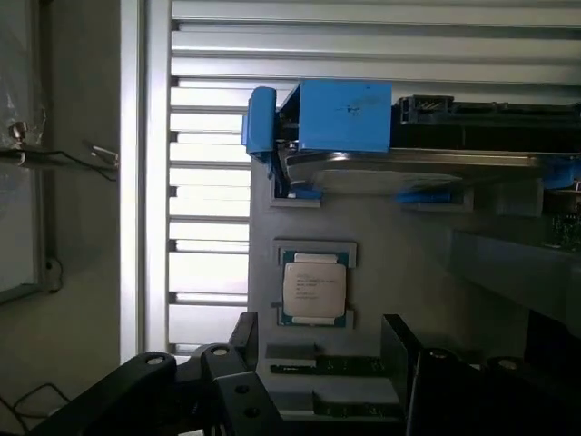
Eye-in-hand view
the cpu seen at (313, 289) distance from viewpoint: 244 millimetres
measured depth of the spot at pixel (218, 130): 262 millimetres
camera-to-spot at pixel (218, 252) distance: 267 millimetres
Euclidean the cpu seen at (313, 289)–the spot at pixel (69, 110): 1139 millimetres
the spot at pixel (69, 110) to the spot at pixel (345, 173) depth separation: 924 millimetres
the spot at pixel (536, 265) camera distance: 156 millimetres
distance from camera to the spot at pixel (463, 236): 235 millimetres
